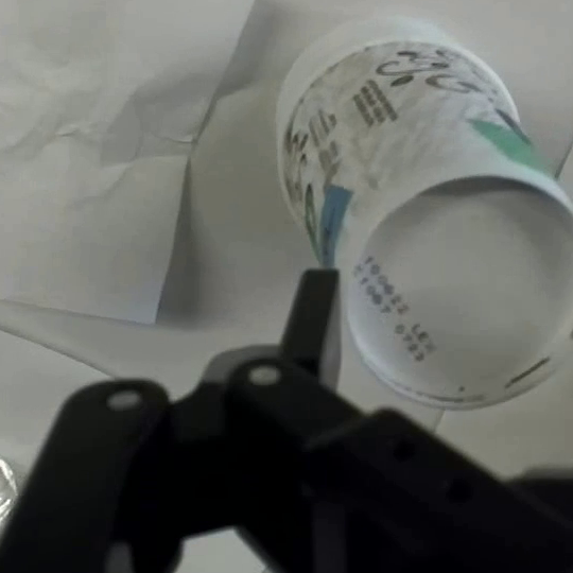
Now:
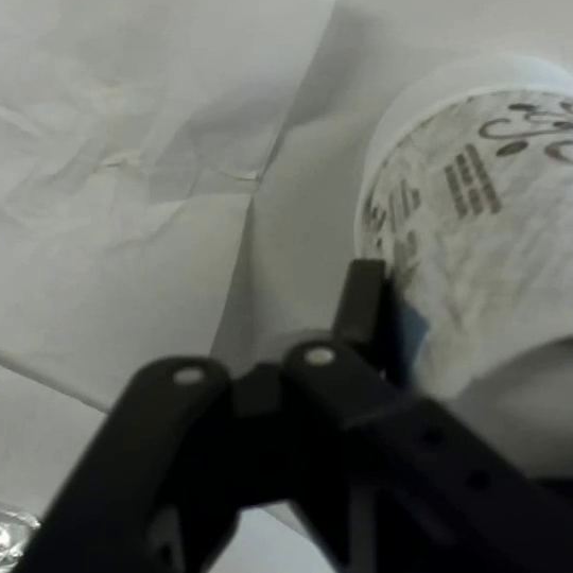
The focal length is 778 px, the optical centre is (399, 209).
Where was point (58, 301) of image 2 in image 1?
[22, 256]
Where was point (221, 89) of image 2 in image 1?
[160, 65]
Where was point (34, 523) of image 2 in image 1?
[1, 460]
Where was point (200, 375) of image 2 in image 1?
on the gripper
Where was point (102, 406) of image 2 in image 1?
[61, 349]
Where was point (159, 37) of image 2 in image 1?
[104, 23]
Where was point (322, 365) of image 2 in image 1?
on the gripper
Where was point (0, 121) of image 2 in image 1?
out of view
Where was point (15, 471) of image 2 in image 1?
out of view
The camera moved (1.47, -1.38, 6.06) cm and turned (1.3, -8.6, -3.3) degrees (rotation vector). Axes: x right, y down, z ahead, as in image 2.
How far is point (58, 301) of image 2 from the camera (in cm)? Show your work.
In image 1: (22, 256)
Lens distortion: small
Corrected for the turn = (22, 256) rotated by (-1.3, 8.6, 3.3) degrees = (155, 253)
Disparity in x = 155 - 58 = 97 px
Pixels from centre = 155 - 399 = -244 px
Depth = (focal length * move right - pixels from centre * move ahead) / disparity = (778 * 1.47 - (-244) * 6.06) / 97 = (1143.66 - (-1478.64)) / 97 = 2622.3 / 97 = 27.0 cm
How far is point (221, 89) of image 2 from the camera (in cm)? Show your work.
In image 1: (160, 65)
Lens distortion: small
Corrected for the turn = (160, 65) rotated by (-1.3, 8.6, 3.3) degrees = (291, 78)
Disparity in x = 291 - 221 = 70 px
Pixels from centre = 291 - 399 = -108 px
Depth = (focal length * move right - pixels from centre * move ahead) / disparity = (778 * 1.47 - (-108) * 6.06) / 70 = (1143.66 - (-654.48)) / 70 = 1798.14 / 70 = 25.7 cm
